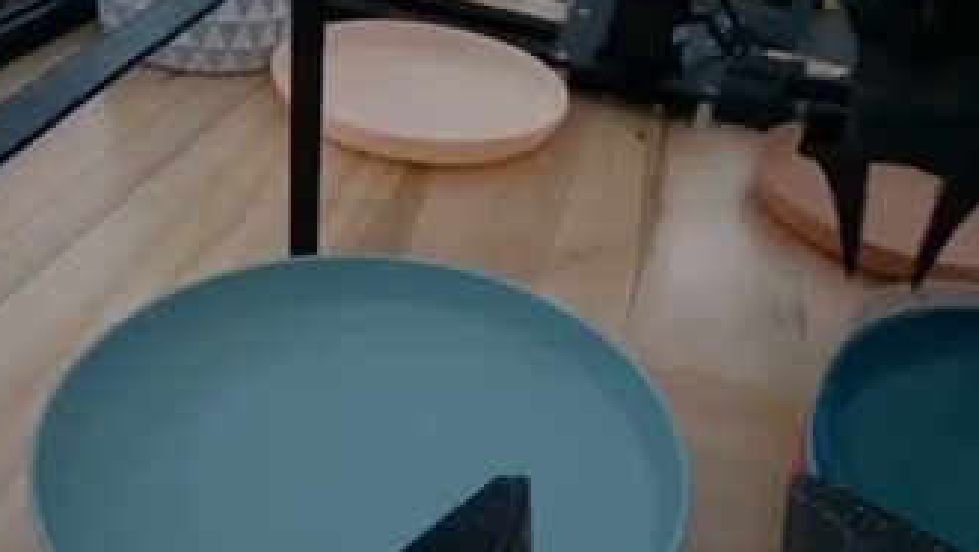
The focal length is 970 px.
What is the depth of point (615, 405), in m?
0.323
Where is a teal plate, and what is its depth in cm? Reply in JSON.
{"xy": [277, 422], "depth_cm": 29.8}
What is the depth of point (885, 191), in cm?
62.2
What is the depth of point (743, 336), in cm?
47.3
